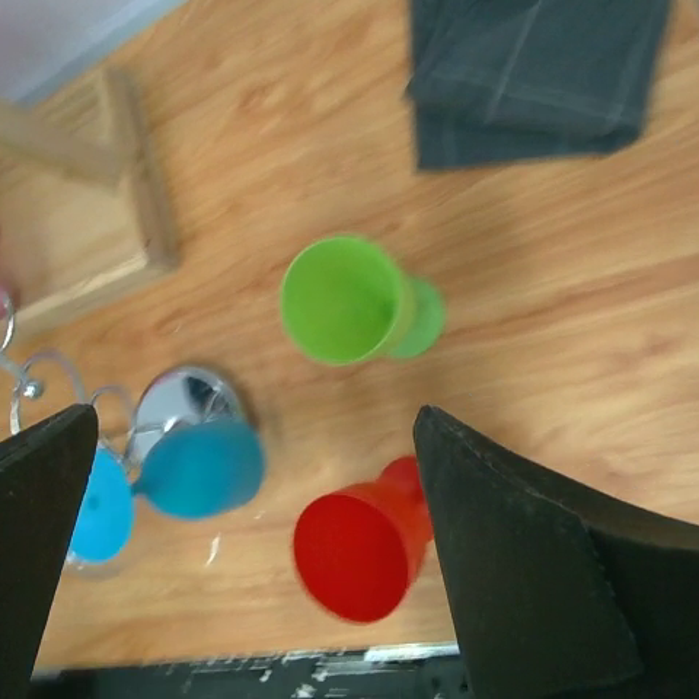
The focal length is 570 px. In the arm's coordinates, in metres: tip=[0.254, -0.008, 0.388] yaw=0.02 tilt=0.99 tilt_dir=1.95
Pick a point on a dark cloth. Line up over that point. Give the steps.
Dark cloth: at (517, 79)
Where the gripper would land: (480, 379)
Error right in the image ≈ 0.037 m
Error up in the image ≈ 0.233 m
Image right, in the arm's axes = (cos(yaw), sin(yaw)) = (cos(0.02), sin(0.02)) = (1.000, 0.020)
Image up, in the arm's axes = (-sin(yaw), cos(yaw)) = (-0.020, 1.000)
Move = error right × image right + error up × image up = 0.037 × (1.000, 0.020) + 0.233 × (-0.020, 1.000) = (0.032, 0.234) m
New position = tip + move = (0.254, -0.008) + (0.032, 0.234) = (0.286, 0.226) m
Distance to move = √(0.032² + 0.234²) = 0.236 m
Lined up to begin with (within 0.02 m)? 0.236 ≥ 0.02, so no
